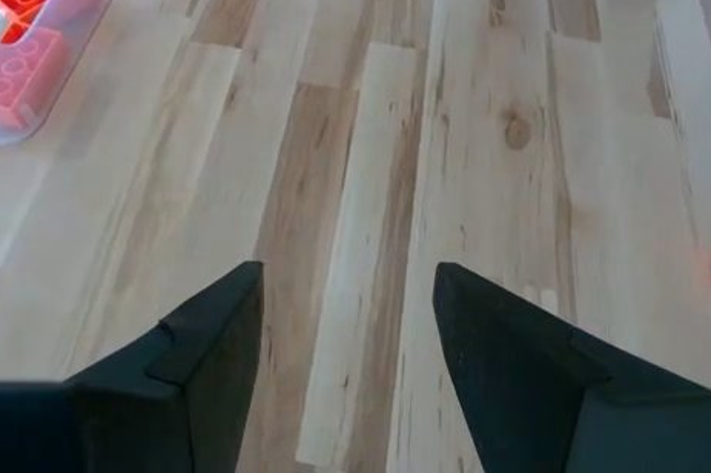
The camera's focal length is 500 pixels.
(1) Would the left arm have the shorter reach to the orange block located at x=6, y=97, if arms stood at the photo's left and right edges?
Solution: yes
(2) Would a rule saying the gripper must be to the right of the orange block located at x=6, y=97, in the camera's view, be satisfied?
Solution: yes
